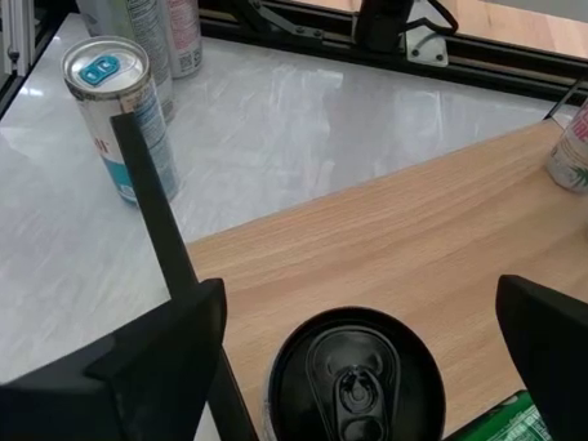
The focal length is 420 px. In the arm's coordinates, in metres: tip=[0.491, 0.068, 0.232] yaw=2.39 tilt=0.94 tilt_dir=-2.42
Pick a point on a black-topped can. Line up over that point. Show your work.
Black-topped can: at (353, 379)
Spot straight below the gripper: (341, 339)
Offset right in the image ≈ 0.003 m
Offset up in the image ≈ -0.012 m
Image right, in the arm's axes = (cos(yaw), sin(yaw)) = (cos(2.39), sin(2.39)) = (-0.731, 0.683)
Image up, in the arm's axes = (-sin(yaw), cos(yaw)) = (-0.683, -0.731)
Move = offset right × image right + offset up × image up = 0.003 × (-0.731, 0.683) + (-0.012) × (-0.683, -0.731) = (0.006, 0.011) m
New position = tip + move = (0.491, 0.068) + (0.006, 0.011) = (0.497, 0.079) m
Distance to move = √(0.006² + 0.011²) = 0.013 m
Already lined up (within 0.02 m)? 0.013 < 0.02, so yes
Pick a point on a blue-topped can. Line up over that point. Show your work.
Blue-topped can: at (106, 93)
Spot straight below the gripper: (341, 339)
Offset right in the image ≈ -0.132 m
Offset up in the image ≈ 0.164 m
Image right, in the arm's axes = (cos(yaw), sin(yaw)) = (cos(2.39), sin(2.39)) = (-0.731, 0.683)
Image up, in the arm's axes = (-sin(yaw), cos(yaw)) = (-0.683, -0.731)
Move = offset right × image right + offset up × image up = -0.132 × (-0.731, 0.683) + 0.164 × (-0.683, -0.731) = (-0.016, -0.210) m
New position = tip + move = (0.491, 0.068) + (-0.016, -0.210) = (0.475, -0.142) m
Distance to move = √((-0.016)² + (-0.210)²) = 0.211 m
Already lined up (within 0.02 m)? 0.211 ≥ 0.02, so no
